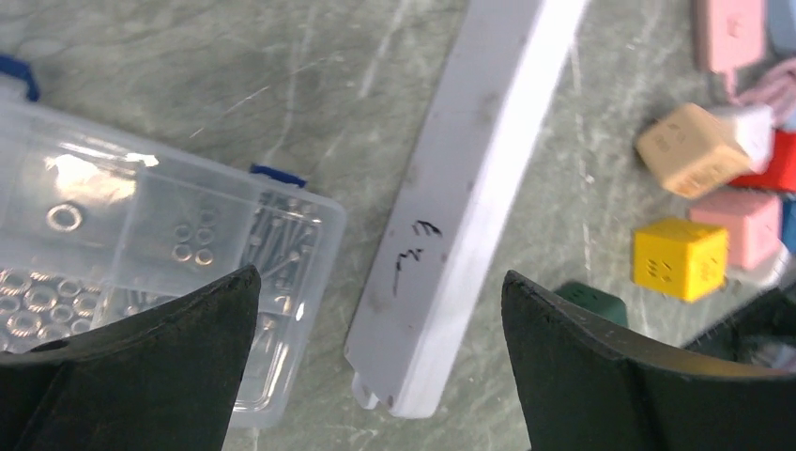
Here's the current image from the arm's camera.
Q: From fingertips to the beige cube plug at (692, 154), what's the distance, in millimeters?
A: 321 millimeters
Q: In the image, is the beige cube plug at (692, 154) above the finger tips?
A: yes
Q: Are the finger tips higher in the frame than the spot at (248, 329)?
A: yes
